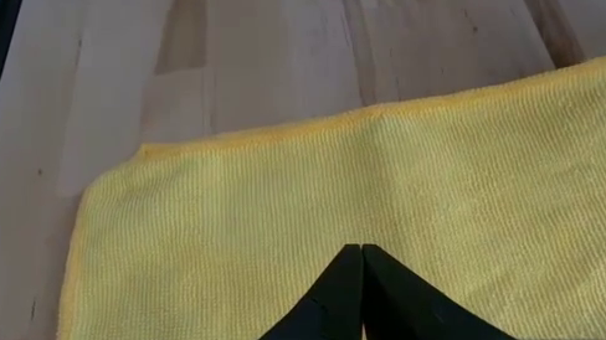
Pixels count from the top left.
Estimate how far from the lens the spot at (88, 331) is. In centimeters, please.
17.7 cm
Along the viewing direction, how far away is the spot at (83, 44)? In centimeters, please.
26.3 cm
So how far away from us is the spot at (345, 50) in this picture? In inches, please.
8.9 in
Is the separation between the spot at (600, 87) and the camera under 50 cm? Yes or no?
yes
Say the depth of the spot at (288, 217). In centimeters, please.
18.5 cm
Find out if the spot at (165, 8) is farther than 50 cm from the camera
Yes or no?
no
